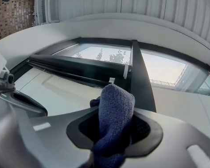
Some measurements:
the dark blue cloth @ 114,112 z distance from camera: 68 millimetres.
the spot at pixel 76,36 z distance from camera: 953 millimetres.
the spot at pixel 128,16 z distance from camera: 646 millimetres.
